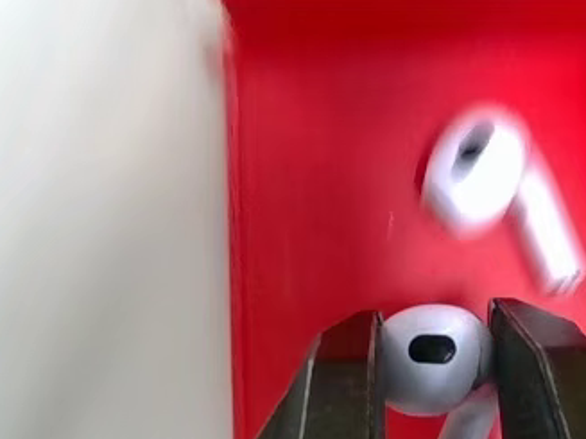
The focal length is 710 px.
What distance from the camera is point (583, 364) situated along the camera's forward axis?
0.234ft

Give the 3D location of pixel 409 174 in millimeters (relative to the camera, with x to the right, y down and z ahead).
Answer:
(25, -9, 146)

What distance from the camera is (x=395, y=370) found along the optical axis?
94 millimetres

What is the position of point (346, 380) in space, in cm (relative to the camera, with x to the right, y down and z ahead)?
(0.6, 1.7, 7.4)

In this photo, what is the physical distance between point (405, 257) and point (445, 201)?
1.5 centimetres

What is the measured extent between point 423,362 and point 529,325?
16mm

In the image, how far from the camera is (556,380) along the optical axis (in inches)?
2.72

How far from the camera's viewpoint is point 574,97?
0.477 ft

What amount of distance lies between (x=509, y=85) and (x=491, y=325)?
0.224 feet

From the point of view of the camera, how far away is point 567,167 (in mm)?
144

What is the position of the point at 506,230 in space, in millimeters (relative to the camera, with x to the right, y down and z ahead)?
(45, 2, 144)

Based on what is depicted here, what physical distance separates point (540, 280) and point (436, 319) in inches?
2.10

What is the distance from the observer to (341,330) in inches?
3.48

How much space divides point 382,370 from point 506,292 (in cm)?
5.9

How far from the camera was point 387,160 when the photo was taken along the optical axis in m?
0.146

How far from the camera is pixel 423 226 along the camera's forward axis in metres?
0.145

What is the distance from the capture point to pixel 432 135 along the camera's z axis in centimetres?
14.6

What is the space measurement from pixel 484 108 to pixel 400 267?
3.8 cm
